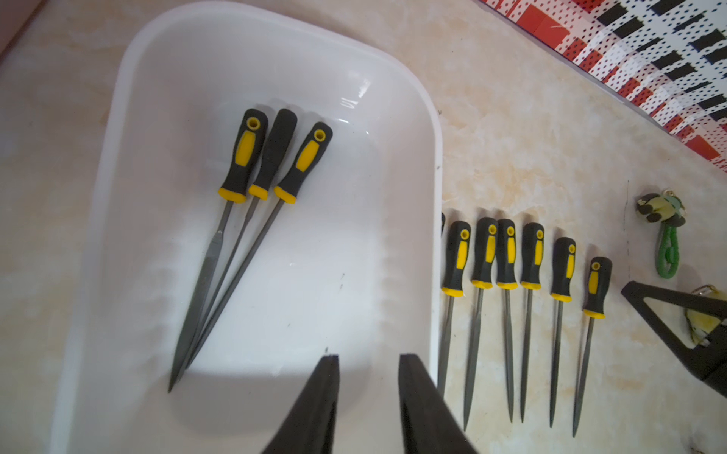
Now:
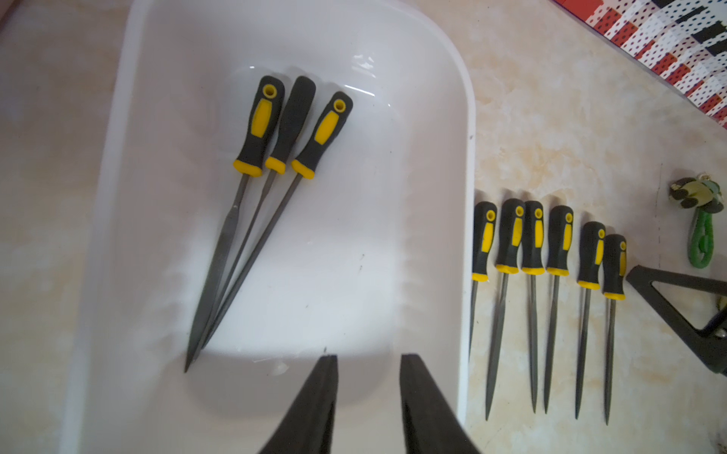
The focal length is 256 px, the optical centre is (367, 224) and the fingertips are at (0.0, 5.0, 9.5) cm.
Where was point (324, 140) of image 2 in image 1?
[305, 168]
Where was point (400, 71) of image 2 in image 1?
[375, 104]
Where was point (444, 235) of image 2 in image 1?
[416, 256]
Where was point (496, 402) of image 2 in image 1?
[473, 413]
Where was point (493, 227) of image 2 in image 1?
[467, 245]
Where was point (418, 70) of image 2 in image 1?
[391, 104]
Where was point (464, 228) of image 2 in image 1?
[432, 249]
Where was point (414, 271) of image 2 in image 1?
[392, 289]
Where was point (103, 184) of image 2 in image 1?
[93, 214]
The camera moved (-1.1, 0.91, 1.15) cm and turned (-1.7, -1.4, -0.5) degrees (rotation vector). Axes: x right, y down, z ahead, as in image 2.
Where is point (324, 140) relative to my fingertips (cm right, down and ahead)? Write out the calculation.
Match in image 1: (305, 168)
Lens distortion: small, but non-square pixels can throw off triangulation
Depth ≈ 17.0 cm
Right of the camera ≈ -2.8 cm
Down from the camera ≈ -5.2 cm
From the fingertips = (right, down, depth) − fingertips = (-2.8, -5.2, 17.0) − (0.0, 5.0, 9.5) = (-2.8, -10.2, 7.5) cm
Between the fingers? no
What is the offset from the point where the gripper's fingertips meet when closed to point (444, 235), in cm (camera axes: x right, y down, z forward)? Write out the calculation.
Match in image 1: (416, 256)
Lens distortion: small
Without the rotation = (416, 256) rotated by (1.7, 1.4, 0.5) degrees = (422, 249)
Disparity in x = 422 − 444 = -22 px
Pixels from centre = 422 − 367 = 55 px
Depth = (focal length × move right − pixels from centre × move ahead) / disparity = (256 × (-1.1) − 55 × 1.15) / (-22) = (-281.6 − 63.25) / (-22) = -344.85 / (-22) = 15.7 cm
Right of the camera = (x − centre x) × depth / focal length = (444 − 367) × 15.7 / 256 = 4.7 cm
Down from the camera = (y − centre y) × depth / focal length = (235 − 224) × 15.7 / 256 = 0.7 cm
From the fingertips = (right, down, depth) − fingertips = (4.7, 0.7, 15.7) − (0.0, 5.0, 9.5) = (4.7, -4.3, 6.2) cm
Between the fingers? no
